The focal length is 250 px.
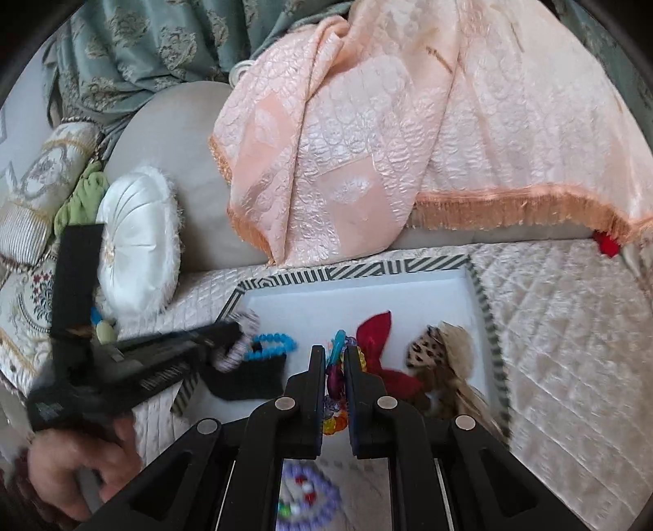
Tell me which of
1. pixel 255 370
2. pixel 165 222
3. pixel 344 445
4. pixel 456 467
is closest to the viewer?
pixel 456 467

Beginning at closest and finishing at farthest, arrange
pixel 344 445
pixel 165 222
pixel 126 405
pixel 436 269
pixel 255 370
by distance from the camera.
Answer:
pixel 126 405, pixel 344 445, pixel 255 370, pixel 436 269, pixel 165 222

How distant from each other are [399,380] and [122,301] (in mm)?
599

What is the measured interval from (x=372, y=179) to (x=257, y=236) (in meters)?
0.241

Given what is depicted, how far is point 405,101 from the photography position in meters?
0.243

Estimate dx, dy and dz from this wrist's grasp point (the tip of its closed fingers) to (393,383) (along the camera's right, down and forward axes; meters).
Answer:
(0.050, 0.037, 0.056)

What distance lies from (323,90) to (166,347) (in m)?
0.400

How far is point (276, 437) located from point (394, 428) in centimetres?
3.3

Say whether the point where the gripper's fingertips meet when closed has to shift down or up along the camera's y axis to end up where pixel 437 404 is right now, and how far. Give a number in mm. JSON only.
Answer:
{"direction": "down", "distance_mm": 57}

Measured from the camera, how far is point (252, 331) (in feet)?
0.711

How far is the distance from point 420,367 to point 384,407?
15.4cm

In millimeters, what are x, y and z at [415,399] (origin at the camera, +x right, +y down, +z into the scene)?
(71, 88, 182)

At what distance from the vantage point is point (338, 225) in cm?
37.6

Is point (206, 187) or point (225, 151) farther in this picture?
point (206, 187)

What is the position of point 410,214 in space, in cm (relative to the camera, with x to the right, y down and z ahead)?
(11.4, -10.5, 32.5)

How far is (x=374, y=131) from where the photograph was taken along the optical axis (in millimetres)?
282

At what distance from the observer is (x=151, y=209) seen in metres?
0.410

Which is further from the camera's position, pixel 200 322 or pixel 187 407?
pixel 200 322

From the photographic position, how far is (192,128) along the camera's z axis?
0.391m

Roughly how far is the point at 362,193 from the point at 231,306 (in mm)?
248

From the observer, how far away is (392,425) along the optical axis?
0.065 metres

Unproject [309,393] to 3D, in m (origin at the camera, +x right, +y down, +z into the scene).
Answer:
(-0.007, 0.036, 0.083)

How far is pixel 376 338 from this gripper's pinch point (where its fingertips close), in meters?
0.112

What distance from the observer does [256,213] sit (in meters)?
0.410

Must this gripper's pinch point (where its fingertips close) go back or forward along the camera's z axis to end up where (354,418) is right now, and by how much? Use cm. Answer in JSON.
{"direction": "back", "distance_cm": 5.8}

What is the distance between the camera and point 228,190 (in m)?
0.441

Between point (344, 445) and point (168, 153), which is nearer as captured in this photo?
point (344, 445)
